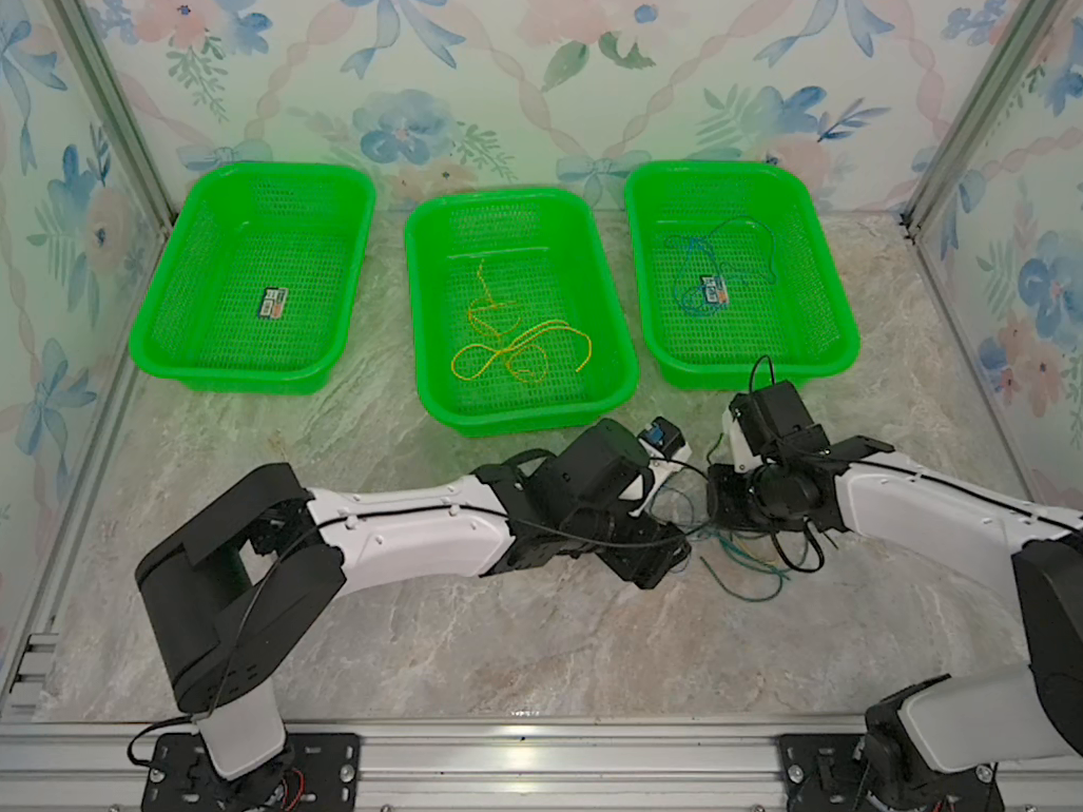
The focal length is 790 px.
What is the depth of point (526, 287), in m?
1.14
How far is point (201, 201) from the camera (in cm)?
113.8
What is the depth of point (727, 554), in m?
0.89
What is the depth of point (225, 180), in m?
1.16
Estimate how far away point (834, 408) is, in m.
1.02
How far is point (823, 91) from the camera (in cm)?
109.7
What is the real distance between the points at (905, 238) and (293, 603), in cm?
112.3
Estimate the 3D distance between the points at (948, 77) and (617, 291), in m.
0.55
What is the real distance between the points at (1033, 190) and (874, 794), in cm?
76.0
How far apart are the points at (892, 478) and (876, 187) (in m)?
0.75
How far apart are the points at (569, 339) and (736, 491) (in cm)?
33.6
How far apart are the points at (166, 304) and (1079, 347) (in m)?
1.12
